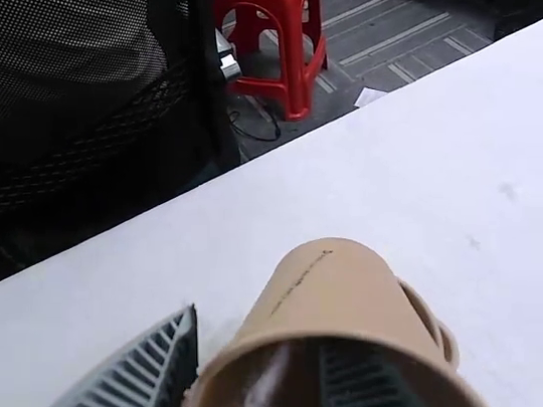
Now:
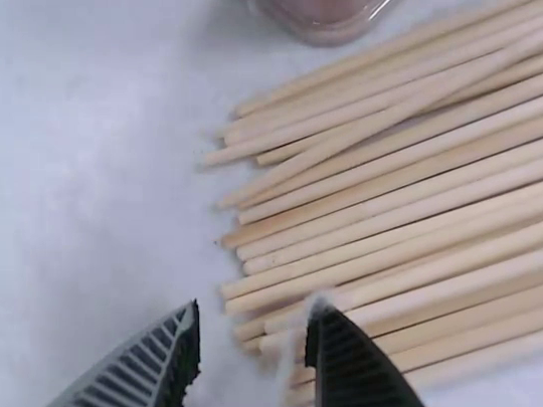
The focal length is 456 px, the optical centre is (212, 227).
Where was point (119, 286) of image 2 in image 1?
out of view
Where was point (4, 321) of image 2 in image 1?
out of view
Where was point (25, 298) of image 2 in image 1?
out of view
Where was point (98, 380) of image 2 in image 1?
on the gripper
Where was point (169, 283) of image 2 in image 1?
out of view
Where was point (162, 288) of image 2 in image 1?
out of view
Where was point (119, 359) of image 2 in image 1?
on the gripper
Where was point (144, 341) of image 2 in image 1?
on the gripper
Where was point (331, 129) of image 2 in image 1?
out of view
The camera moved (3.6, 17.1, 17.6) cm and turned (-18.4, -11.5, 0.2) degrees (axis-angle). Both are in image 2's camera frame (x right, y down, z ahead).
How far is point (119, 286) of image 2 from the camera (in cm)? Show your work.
In image 1: out of view, so can't triangulate
Depth ~ 15.6 cm
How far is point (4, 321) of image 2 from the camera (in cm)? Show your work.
In image 1: out of view, so can't triangulate
Depth ~ 17.0 cm
